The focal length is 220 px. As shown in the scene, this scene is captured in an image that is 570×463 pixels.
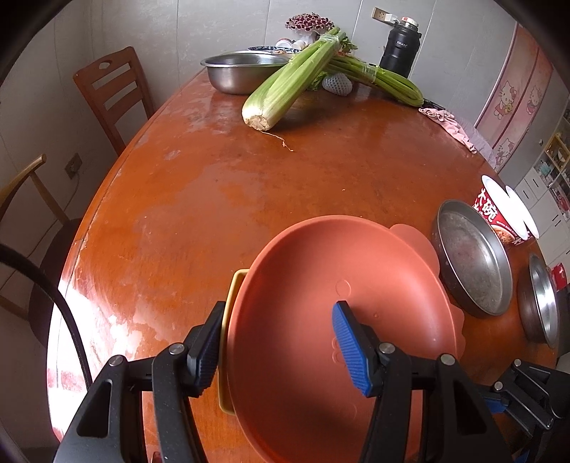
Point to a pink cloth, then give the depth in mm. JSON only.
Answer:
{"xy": [449, 123], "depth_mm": 395}

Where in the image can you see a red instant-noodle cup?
(499, 210)

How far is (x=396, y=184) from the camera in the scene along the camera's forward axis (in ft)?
0.719

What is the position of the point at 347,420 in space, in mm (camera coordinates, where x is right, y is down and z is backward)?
(36, 96, -90)

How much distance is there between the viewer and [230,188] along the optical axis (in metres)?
0.183

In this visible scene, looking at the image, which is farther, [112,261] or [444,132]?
[444,132]

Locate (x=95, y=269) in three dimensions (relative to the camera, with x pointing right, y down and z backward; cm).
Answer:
(-15.0, 1.6, -12.7)

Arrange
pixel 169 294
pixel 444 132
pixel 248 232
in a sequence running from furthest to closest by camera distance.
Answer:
pixel 444 132 → pixel 248 232 → pixel 169 294

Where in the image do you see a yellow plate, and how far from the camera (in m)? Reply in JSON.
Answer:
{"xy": [232, 303], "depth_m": 0.105}

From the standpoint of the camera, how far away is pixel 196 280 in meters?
0.137

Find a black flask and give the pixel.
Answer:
[399,50]

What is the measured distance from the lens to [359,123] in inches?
11.61

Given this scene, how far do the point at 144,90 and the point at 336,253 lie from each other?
116.1cm

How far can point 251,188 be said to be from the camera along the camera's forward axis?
18.6 cm

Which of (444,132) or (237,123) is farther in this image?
(444,132)

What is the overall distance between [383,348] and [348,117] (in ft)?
1.143

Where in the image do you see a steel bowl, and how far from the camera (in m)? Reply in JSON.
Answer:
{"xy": [239, 69], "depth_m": 0.250}

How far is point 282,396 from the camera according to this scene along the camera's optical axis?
94 mm

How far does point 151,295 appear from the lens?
0.126 metres

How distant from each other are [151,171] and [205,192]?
0.076m

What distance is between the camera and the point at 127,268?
0.133 m

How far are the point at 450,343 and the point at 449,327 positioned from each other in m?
0.011
